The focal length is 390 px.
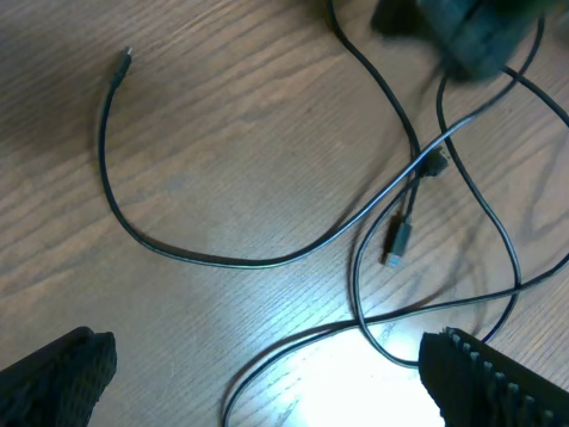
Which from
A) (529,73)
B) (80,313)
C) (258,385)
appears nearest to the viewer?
(80,313)

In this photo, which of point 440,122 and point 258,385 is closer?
point 258,385

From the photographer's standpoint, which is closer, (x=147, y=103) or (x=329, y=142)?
(x=147, y=103)

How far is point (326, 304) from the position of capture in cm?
31.2

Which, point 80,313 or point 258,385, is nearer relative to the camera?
point 80,313

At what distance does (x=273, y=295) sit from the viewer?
302mm

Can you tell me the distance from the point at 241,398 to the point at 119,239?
0.152 meters

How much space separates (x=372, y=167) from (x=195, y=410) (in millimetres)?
236

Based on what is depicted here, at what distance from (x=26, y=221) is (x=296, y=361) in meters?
0.224

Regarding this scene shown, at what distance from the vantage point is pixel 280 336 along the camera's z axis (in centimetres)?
30.2

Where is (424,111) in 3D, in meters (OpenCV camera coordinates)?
(0.120, -0.088, 0.337)

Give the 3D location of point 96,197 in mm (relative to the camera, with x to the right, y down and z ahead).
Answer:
(-137, -12, 275)

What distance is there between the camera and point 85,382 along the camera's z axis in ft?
0.284

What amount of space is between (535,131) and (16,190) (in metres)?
0.433

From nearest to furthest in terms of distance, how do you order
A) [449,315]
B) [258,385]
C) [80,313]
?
[80,313]
[258,385]
[449,315]

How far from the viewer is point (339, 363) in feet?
1.025

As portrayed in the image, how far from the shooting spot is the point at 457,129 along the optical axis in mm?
343

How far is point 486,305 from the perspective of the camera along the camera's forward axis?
0.345 metres

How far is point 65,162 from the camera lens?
27.1 centimetres

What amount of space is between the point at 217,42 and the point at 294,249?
17.2cm

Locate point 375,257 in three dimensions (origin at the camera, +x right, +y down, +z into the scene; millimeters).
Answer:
(74, 36, 322)

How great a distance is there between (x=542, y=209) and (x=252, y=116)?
0.277 meters

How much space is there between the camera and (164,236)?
28.5 centimetres
